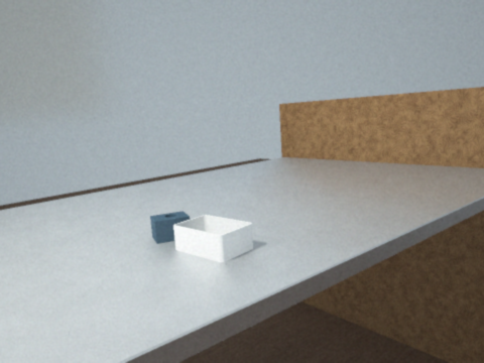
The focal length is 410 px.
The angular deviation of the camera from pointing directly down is 80°.
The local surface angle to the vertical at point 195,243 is 0°.
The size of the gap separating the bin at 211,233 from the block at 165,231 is 2.1 cm.
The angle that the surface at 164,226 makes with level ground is 89°.
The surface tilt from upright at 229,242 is 0°.
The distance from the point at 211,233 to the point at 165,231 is 13.4 cm.
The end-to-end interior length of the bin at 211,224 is 10.6 cm.
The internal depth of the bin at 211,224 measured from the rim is 4.0 cm.
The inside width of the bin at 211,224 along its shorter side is 7.2 cm.
